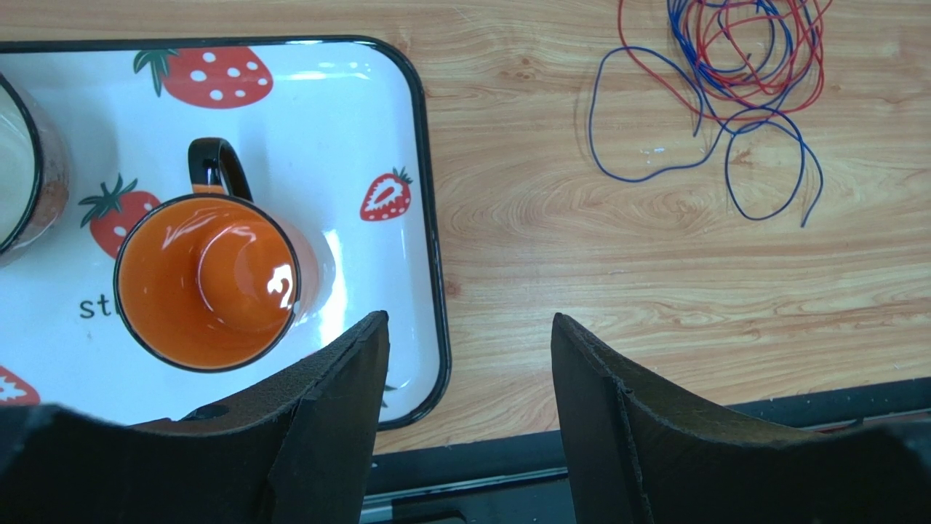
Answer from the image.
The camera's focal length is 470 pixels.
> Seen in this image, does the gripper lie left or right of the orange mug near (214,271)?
Right.
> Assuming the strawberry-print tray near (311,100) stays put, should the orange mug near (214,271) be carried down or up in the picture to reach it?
Up.
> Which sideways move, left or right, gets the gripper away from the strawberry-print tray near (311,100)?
Right.
